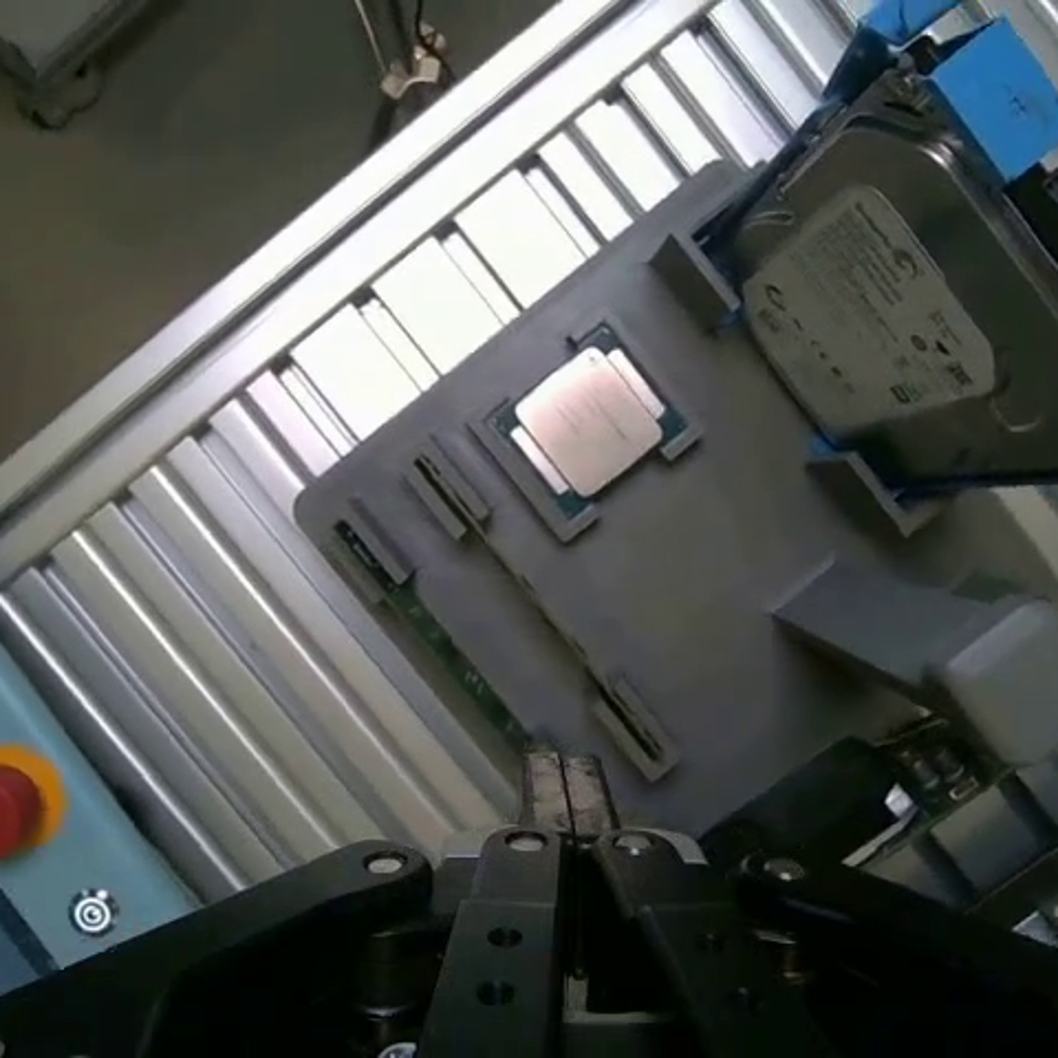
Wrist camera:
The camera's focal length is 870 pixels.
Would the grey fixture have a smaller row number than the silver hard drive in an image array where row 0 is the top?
no
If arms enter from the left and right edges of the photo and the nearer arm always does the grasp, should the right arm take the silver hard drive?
yes
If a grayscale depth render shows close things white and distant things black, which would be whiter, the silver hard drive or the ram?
the silver hard drive
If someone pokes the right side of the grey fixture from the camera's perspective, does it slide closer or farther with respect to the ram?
closer
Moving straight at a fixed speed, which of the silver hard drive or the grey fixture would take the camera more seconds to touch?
the grey fixture
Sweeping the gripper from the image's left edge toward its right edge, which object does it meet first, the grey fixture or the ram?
the ram
